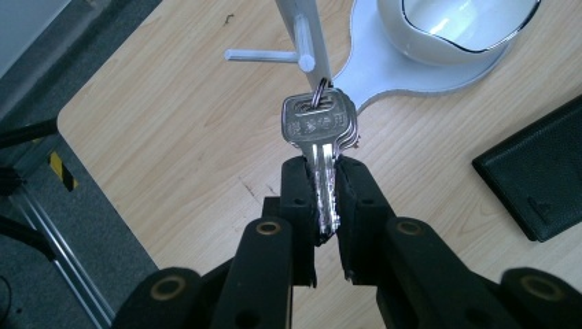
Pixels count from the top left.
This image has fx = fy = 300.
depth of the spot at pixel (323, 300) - 12.4 inches
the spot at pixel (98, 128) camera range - 15.9 inches
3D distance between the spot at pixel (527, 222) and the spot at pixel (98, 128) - 20.1 inches
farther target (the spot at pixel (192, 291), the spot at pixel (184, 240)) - The spot at pixel (184, 240)
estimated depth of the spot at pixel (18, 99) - 47.9 inches
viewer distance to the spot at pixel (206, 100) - 14.7 inches
